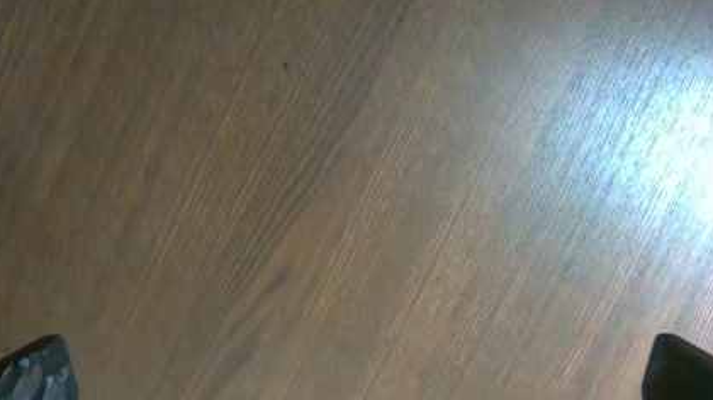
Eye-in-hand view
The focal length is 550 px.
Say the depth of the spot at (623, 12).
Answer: 30.7 cm
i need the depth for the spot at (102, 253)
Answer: 30.1 cm
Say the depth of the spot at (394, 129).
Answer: 30.5 cm
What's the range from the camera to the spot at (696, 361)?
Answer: 7.9 cm
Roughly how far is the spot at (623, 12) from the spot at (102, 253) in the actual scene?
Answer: 32.2 cm
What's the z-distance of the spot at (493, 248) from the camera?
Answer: 32.4 cm
